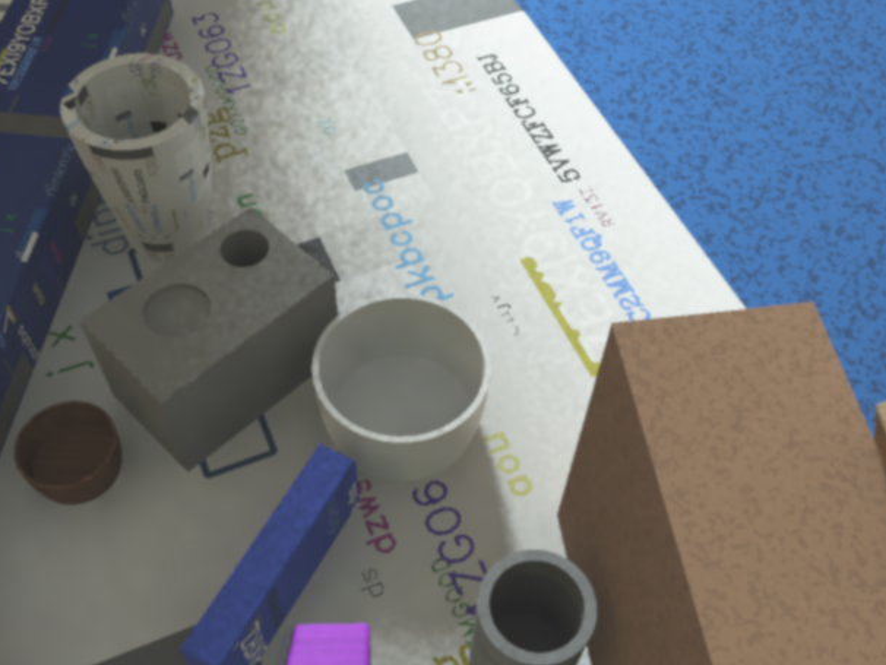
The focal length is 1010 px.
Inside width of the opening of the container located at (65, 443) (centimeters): 3.1
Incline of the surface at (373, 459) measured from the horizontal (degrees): 85
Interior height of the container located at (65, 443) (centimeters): 1.3
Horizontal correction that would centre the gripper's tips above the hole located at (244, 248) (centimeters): 19.3
